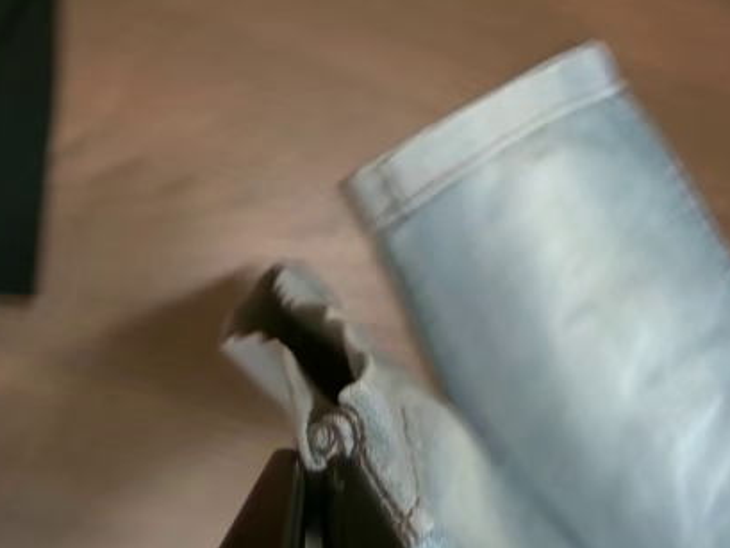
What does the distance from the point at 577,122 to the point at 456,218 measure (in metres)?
0.110

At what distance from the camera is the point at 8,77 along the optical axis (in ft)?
0.910

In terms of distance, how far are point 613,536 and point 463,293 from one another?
0.191 metres

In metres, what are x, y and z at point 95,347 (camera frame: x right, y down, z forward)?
(-0.143, 0.039, 0.297)

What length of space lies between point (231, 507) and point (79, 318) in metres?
0.132

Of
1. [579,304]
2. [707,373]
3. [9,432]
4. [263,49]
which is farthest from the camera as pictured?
[707,373]

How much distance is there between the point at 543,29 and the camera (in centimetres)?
38.7

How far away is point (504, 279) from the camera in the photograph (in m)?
0.372

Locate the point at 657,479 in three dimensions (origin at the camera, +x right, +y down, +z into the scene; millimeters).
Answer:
(195, 138, 401)

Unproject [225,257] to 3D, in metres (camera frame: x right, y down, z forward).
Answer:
(-0.078, -0.009, 0.319)

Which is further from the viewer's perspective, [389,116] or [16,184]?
[389,116]

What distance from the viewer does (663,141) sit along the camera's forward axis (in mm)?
413

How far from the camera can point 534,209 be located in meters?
0.380

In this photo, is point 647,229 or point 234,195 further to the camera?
point 647,229

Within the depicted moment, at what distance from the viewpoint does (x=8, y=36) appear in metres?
0.276

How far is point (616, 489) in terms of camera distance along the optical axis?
0.391 meters

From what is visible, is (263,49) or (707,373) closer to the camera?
(263,49)

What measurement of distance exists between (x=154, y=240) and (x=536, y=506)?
28.3 cm

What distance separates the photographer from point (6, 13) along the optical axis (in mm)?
274

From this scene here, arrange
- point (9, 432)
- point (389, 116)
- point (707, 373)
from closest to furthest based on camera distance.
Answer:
point (9, 432) → point (389, 116) → point (707, 373)

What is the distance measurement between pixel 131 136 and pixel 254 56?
0.084 m

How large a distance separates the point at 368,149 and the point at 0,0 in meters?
0.206

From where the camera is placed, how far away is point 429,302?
356 mm
